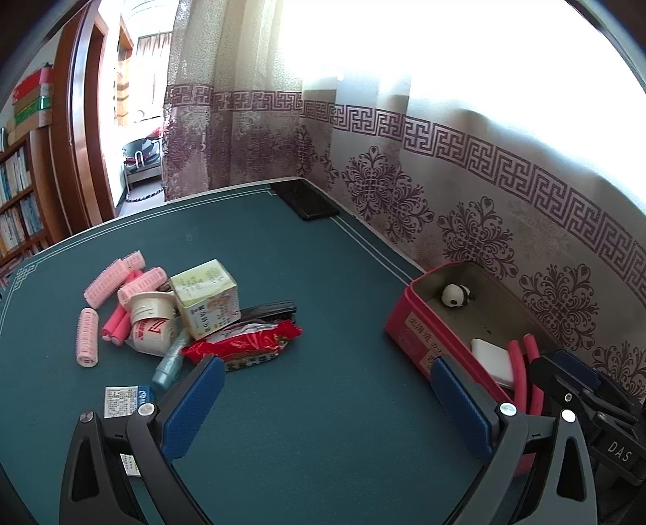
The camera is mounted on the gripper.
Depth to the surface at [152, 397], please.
16.8 cm

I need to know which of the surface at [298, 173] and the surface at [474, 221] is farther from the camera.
The surface at [298, 173]

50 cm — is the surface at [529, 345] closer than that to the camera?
Yep

